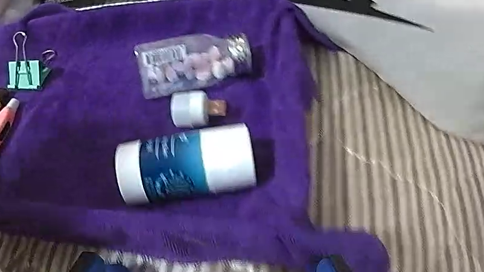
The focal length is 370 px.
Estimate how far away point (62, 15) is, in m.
0.318
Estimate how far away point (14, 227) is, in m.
0.211
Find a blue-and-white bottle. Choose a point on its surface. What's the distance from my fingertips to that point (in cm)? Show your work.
Where the fingertips would meet: at (214, 266), depth ≈ 12.9 cm
Blue-and-white bottle: at (186, 163), depth ≈ 19.5 cm
Forward = object depth - fingertip depth = 19.5 - 12.9 = 6.6 cm
Right of the fingertips ≈ -1.4 cm
Down from the fingertips ≈ -3.6 cm
Straight-line distance = √(forward² + right² + down²) = √(6.6² + (-1.4)² + (-3.6)²) = 7.6 cm
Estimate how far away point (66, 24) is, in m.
0.319
